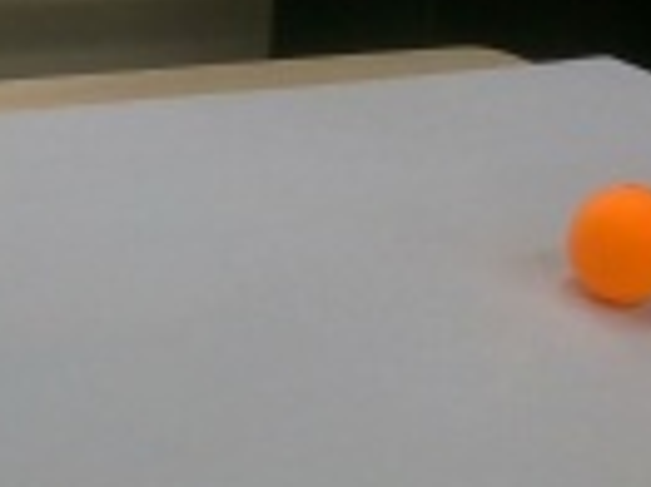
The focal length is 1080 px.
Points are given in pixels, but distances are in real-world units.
What's the length of the vector from the spot at pixel (514,350) to the spot at pixel (345,305)?
Answer: 5.5cm
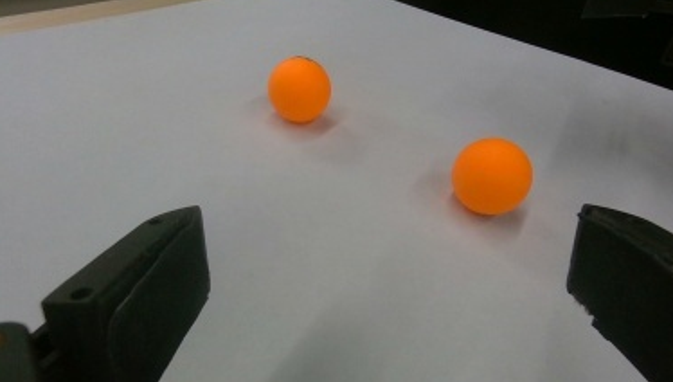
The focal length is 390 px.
What's the length of the vector from the spot at pixel (60,262) to the spot at pixel (254,233)?
Answer: 8.0cm
